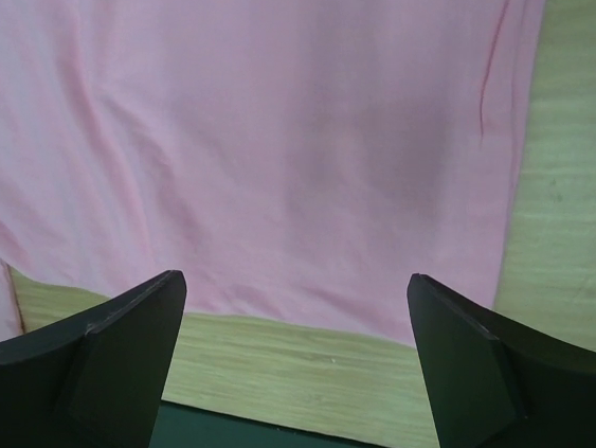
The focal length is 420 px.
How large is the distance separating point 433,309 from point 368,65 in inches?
5.32

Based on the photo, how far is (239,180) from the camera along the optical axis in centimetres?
24.9

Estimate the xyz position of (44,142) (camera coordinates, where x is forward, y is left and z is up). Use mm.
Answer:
(288, 176, 57)

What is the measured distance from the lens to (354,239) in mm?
238

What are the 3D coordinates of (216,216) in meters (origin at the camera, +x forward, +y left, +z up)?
(0.262, 0.051, 0.005)

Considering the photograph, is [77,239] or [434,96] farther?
[77,239]

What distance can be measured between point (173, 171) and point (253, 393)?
0.168m

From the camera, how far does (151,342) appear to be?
0.384 feet

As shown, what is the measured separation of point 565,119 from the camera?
0.187 m

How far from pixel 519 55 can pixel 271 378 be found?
0.243 metres

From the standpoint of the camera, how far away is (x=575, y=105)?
7.26 inches

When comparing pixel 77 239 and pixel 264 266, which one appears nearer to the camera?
pixel 264 266

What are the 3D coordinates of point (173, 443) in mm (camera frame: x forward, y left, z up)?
(343, 105, -184)

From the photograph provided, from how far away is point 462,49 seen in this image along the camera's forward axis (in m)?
0.192

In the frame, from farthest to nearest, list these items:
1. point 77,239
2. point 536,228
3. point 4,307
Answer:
point 4,307 > point 77,239 > point 536,228

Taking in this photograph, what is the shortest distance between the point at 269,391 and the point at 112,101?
0.221 meters

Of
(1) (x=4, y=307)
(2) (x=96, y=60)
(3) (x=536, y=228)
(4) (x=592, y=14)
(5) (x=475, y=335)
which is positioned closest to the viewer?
(5) (x=475, y=335)

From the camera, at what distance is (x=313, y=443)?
294 millimetres

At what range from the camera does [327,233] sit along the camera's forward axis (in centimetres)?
24.2

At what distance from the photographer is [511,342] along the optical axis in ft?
0.271

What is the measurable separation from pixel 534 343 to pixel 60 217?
31.7 centimetres

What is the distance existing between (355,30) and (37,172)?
0.798 ft

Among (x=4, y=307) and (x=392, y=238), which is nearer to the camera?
(x=392, y=238)
